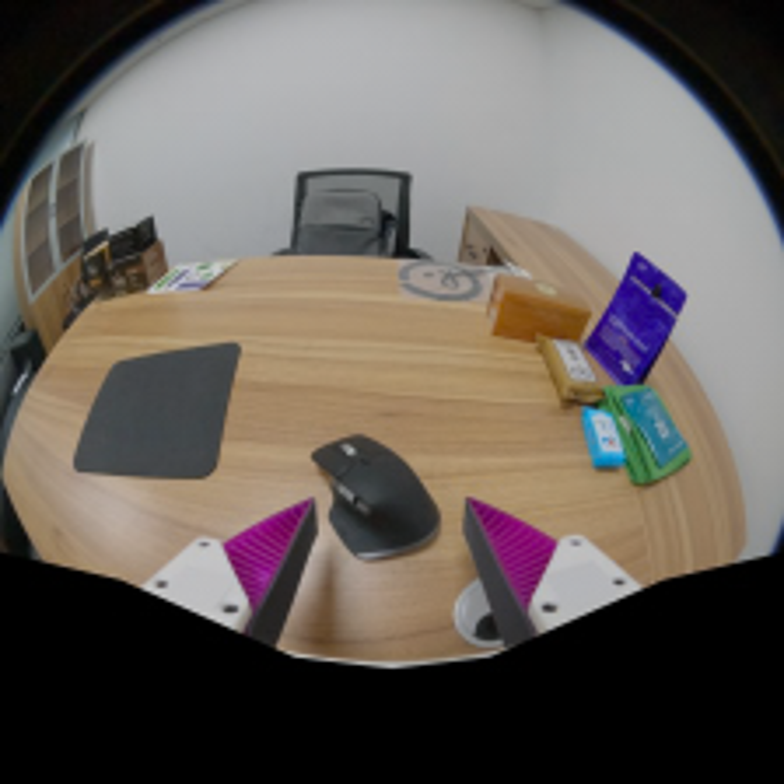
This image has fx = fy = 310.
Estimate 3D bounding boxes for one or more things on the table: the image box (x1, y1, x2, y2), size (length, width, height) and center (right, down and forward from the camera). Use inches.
- black computer mouse: [312, 434, 441, 560]; [4.3, 2.8, 1.8]; [-0.7, 3.3, 9.2] in

